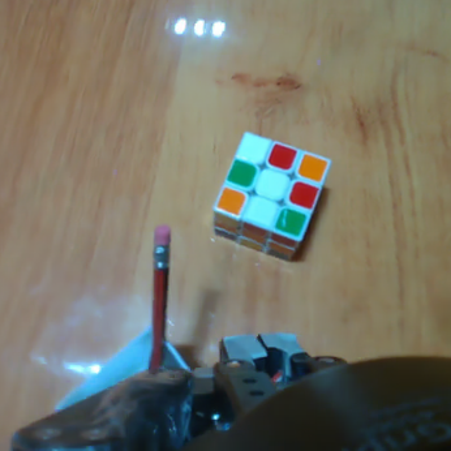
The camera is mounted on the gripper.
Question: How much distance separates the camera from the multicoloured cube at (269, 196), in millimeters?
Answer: 351 mm

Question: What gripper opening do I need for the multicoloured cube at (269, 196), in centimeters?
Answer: 5.4 cm

